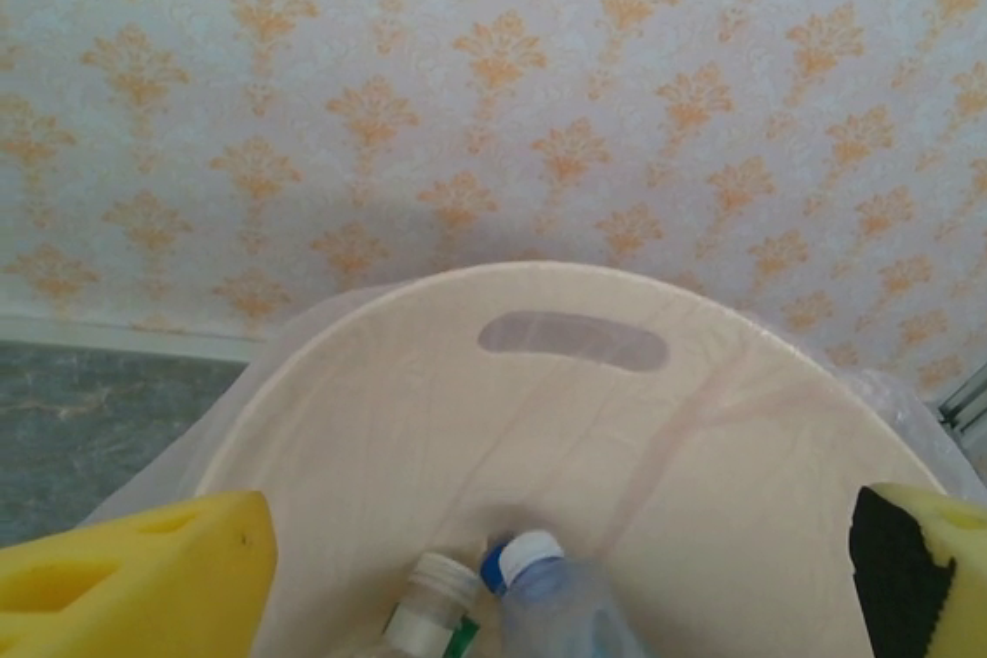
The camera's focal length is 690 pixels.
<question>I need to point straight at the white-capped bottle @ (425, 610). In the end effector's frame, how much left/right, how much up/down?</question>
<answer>left by 0.075 metres; down by 0.274 metres</answer>
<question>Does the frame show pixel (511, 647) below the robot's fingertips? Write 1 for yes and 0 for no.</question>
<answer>1</answer>
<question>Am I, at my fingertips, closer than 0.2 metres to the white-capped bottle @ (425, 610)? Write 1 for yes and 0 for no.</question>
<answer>0</answer>
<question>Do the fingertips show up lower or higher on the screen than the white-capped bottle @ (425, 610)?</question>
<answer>higher</answer>
